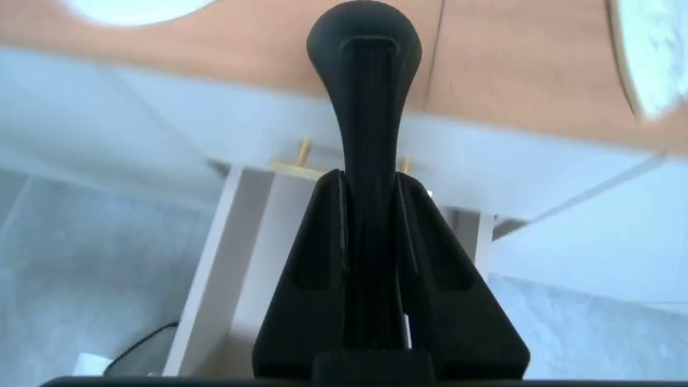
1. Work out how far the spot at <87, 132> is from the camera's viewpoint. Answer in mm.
411 mm
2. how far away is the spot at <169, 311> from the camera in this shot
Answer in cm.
99.7 cm
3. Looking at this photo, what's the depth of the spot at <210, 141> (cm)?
35.1 cm
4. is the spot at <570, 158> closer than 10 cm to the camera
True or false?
false
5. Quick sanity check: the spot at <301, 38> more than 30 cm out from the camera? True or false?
false
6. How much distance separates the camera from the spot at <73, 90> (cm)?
29.0 cm
